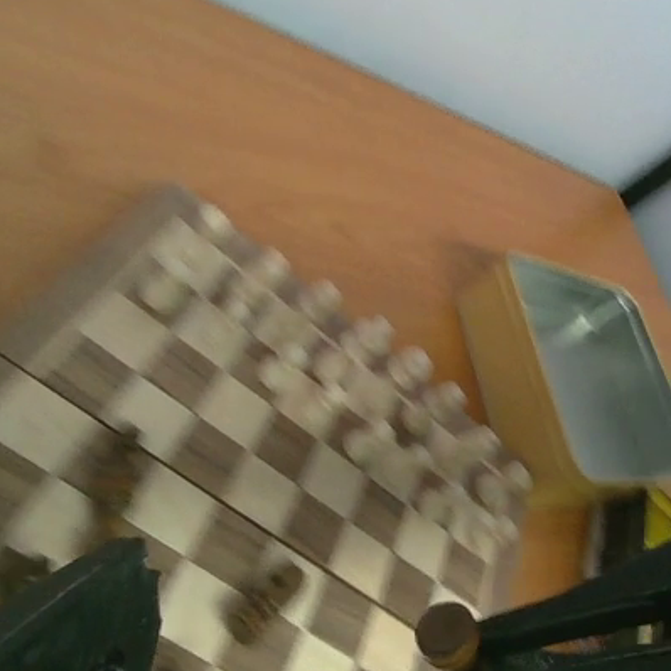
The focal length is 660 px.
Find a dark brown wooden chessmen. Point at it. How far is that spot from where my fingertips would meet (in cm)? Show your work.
Where the fingertips would meet: pixel (432, 582), depth ≈ 9.5 cm
Dark brown wooden chessmen: pixel (268, 595), depth ≈ 28.3 cm
Forward = object depth − fingertip depth = 28.3 − 9.5 = 18.8 cm
Right of the fingertips ≈ -6.8 cm
Down from the fingertips ≈ 7.5 cm
Distance = √(forward² + right² + down²) = √(18.8² + (-6.8)² + 7.5²) = 21.4 cm
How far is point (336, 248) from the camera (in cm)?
46.2
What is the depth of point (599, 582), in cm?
18.4
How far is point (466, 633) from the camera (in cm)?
17.4
